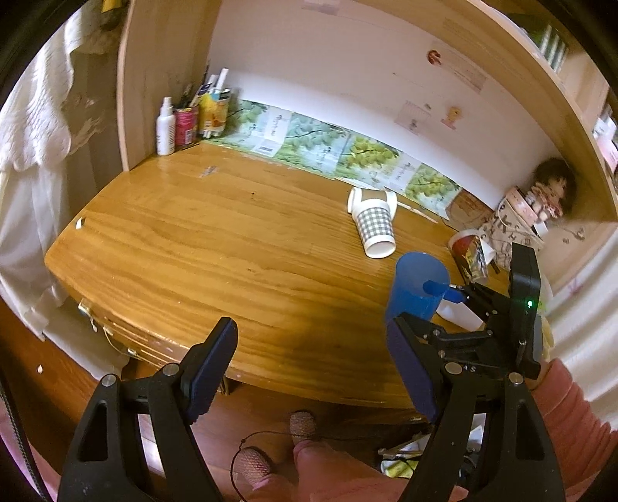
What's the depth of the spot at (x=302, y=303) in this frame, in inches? 11.7 in.
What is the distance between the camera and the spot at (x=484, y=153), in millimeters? Depth: 470 mm.
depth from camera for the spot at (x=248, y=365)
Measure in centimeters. It's roughly 22.9 cm from the lens.
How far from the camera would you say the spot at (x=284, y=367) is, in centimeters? Roughly 23.9 cm from the viewpoint.
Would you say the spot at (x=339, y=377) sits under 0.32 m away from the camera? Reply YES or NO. YES
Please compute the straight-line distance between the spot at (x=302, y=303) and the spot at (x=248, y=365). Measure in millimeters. Roughly 105 mm.
